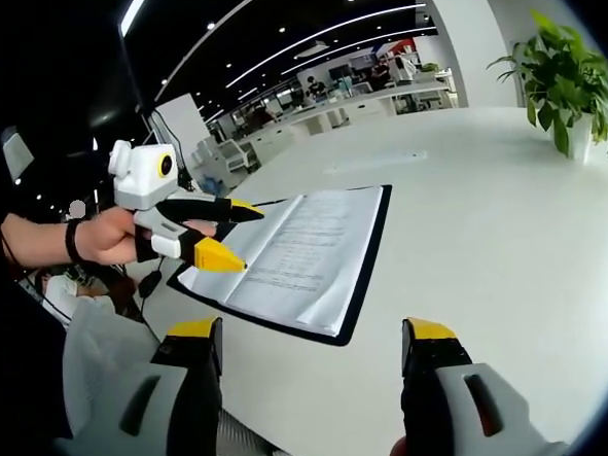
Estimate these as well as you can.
distance camera to point (155, 94) (m): 3.04
point (281, 364) camera range (m): 0.20
measured depth of point (370, 115) (m): 2.09
point (307, 65) distance from viewpoint (m): 4.79
